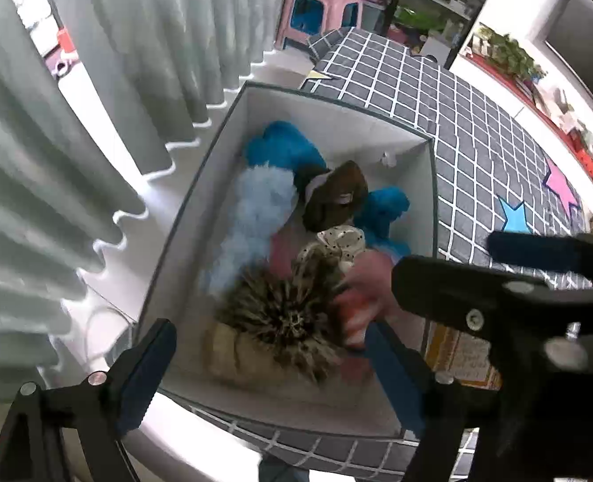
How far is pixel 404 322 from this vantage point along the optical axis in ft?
0.641

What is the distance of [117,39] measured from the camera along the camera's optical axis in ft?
1.341

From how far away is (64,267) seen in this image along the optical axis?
1.960 feet

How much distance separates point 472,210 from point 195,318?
15.44 inches

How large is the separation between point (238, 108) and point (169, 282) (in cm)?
16.9

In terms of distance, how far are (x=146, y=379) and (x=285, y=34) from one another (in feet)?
5.156

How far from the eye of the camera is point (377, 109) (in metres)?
0.375

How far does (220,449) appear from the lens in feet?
2.012

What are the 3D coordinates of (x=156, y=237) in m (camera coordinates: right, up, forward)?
(-0.463, 0.014, 0.815)

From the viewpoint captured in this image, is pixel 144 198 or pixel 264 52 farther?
pixel 264 52

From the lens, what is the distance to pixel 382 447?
8.49 inches

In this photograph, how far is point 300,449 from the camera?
208mm

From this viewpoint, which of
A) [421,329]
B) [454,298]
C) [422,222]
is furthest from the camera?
[422,222]

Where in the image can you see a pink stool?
[321,14]

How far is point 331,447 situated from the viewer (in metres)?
0.211

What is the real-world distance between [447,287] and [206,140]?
1.046m

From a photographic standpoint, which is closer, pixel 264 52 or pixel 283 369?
pixel 283 369

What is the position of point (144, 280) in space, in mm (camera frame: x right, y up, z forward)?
(-482, -126, 763)

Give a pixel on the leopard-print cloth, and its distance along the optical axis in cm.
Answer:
(277,315), 20.9 cm
